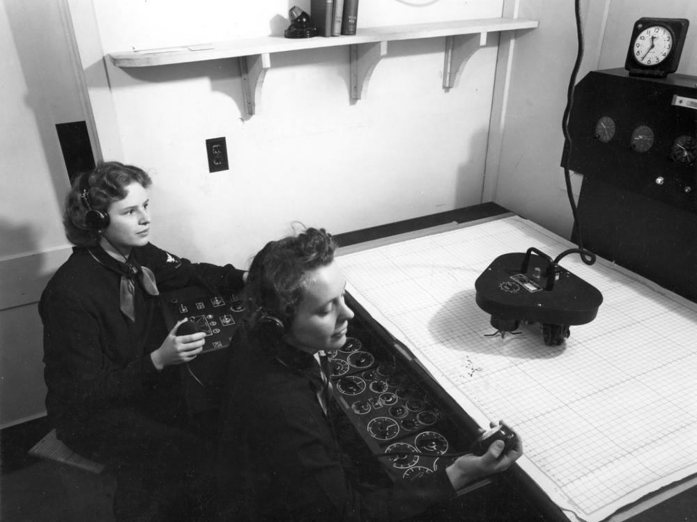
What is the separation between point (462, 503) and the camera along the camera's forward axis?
108 centimetres

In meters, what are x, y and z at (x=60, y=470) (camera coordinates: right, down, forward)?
(-0.70, 0.51, 1.38)

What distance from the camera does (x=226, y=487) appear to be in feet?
3.58

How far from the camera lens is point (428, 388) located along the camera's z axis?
122cm

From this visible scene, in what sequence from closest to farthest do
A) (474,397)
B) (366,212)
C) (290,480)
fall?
(290,480) → (474,397) → (366,212)

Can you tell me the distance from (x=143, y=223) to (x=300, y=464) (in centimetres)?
80

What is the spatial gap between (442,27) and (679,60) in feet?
2.24

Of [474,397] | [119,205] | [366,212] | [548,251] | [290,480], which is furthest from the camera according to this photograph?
[366,212]

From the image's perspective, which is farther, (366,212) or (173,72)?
(366,212)

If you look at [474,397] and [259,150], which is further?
[259,150]

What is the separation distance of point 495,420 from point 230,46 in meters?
1.15

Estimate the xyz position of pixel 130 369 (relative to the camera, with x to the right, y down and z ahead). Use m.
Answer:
(-0.51, 0.25, 1.33)

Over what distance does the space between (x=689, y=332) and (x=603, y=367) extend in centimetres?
28

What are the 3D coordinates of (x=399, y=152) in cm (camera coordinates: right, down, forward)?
(19, -40, 207)

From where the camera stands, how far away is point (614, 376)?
1.22 m

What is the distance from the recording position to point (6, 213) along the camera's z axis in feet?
5.60

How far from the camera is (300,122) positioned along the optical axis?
1.85 m

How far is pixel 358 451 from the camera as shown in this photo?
3.67 feet

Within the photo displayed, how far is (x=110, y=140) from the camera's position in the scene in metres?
1.58

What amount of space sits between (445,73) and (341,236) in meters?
0.69

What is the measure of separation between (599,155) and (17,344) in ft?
6.26

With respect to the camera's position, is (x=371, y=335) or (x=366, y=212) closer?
(x=371, y=335)

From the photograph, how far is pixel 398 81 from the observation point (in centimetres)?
195
